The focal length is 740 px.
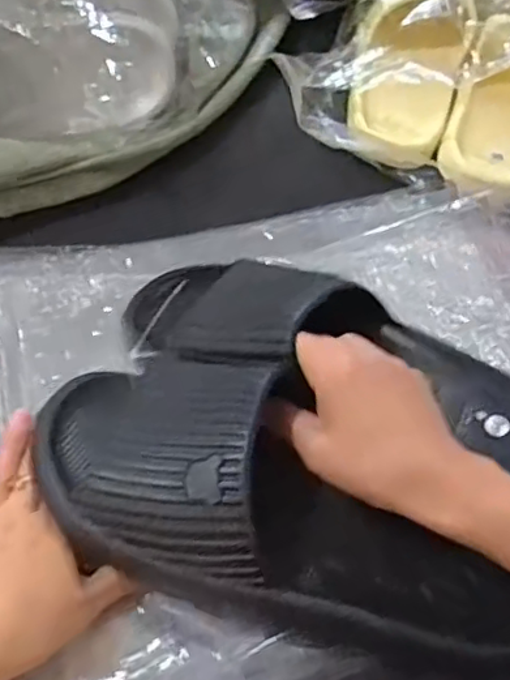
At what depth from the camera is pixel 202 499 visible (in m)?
0.351

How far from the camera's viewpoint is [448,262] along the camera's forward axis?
0.540m

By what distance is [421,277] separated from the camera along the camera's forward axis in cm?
53.6

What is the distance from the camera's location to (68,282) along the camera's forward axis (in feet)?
1.606

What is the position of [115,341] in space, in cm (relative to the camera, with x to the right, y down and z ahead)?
(-8.7, 0.1, 46.7)

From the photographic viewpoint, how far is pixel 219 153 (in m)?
0.621

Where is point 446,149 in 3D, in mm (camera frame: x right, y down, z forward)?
(159, -158, 605)

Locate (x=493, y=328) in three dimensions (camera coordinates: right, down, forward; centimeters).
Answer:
(16.6, -0.8, 51.7)

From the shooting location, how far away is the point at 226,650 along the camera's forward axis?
14.99 inches

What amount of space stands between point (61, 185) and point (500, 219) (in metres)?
0.329

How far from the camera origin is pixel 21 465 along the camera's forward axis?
0.416 meters

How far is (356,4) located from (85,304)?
1.280 ft

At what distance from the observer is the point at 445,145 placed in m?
0.608

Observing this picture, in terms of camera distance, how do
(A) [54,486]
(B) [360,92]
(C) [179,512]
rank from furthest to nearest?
(B) [360,92] > (A) [54,486] > (C) [179,512]

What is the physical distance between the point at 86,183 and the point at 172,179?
8.2 centimetres

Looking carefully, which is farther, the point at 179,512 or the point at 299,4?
the point at 299,4

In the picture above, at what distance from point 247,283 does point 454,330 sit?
15.1 centimetres

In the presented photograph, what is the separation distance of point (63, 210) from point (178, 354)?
8.13 inches

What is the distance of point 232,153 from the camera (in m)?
0.622

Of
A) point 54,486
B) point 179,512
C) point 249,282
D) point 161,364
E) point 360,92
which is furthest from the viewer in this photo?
point 360,92

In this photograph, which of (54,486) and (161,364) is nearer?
(54,486)

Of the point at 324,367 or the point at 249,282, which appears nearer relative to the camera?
the point at 324,367

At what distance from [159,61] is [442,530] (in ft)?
1.372
